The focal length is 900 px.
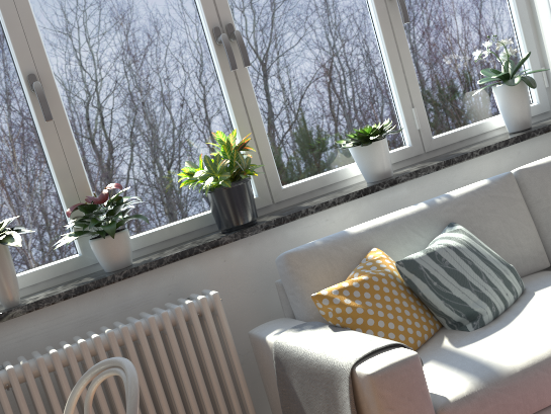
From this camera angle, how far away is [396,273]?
3074 mm

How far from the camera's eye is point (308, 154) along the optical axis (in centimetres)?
383

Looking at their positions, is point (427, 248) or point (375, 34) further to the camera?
point (375, 34)

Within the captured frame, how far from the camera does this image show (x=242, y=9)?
3.73 meters

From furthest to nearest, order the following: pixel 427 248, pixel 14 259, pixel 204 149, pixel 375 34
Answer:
pixel 375 34 → pixel 204 149 → pixel 14 259 → pixel 427 248

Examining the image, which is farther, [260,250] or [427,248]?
[260,250]

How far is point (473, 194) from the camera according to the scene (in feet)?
11.3

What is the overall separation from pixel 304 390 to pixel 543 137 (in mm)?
1830

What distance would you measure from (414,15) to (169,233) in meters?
1.48

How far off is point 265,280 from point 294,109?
0.78 meters

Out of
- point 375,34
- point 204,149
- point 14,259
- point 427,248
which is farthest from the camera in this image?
point 375,34

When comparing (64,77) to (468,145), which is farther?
(468,145)

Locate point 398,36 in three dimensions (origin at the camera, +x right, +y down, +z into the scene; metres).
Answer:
(0.54, -0.74, 3.96)

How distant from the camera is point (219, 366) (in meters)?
3.21

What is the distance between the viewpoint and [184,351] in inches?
125

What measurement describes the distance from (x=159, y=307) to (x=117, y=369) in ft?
4.65

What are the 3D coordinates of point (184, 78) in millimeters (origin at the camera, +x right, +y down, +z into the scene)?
(-364, -512, 3632)

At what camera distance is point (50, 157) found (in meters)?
3.39

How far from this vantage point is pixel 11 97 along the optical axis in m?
3.38

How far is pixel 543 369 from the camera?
2.58 metres

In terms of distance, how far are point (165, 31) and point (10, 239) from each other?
107 cm

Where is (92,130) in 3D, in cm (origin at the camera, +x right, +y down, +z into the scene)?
(-71, -29, 349)

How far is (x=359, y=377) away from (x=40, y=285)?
1470mm
